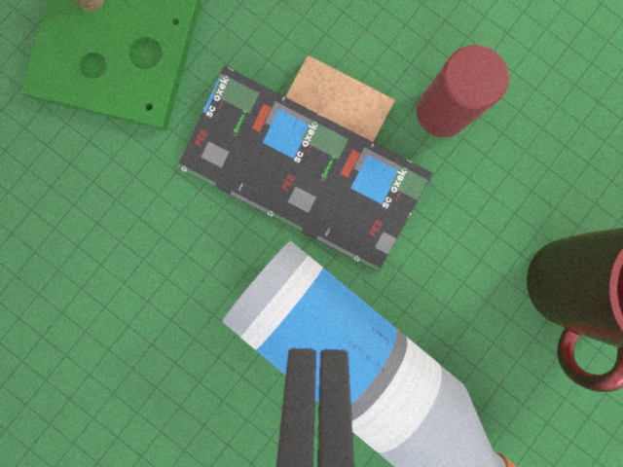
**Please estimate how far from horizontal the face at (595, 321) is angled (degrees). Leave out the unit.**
89

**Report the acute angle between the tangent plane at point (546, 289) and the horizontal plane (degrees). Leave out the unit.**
86

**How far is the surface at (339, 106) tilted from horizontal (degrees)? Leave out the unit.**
0

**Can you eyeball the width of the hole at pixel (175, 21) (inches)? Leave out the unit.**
0.2

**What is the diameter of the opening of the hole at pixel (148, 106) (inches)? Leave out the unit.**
0.2

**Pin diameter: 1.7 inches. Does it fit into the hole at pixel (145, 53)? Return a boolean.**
False

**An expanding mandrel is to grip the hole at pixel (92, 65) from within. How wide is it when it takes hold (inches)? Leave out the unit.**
0.8

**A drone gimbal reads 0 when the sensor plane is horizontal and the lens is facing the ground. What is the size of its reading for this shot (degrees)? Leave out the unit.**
4

